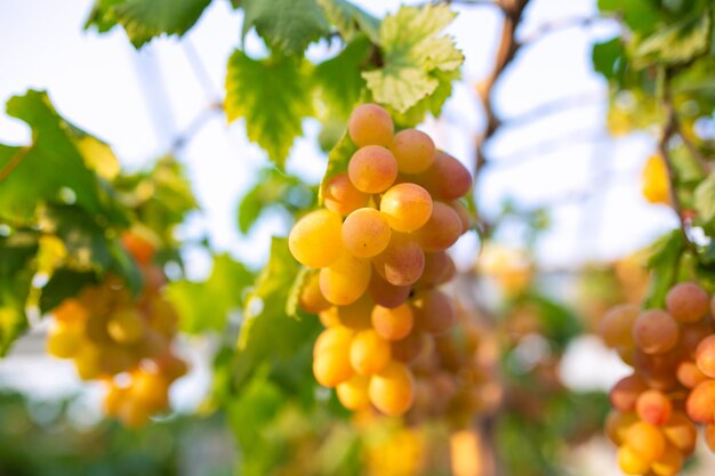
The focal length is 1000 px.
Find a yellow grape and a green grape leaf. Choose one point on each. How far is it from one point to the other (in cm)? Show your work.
Yellow grape: at (446, 178), depth ≈ 43.4 cm
Green grape leaf: at (272, 317), depth ≈ 49.1 cm
Gap in the image plane ≈ 10.3 cm
Depth gap = 49.1 − 43.4 = 5.7 cm
Distance = √(gap in the image plane² + depth gap²) = √(10.3² + 5.7²) = 11.8 cm
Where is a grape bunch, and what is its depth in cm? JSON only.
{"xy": [382, 261], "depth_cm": 41.2}
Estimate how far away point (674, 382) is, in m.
0.464
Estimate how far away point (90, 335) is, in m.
0.591
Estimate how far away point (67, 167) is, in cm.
53.5
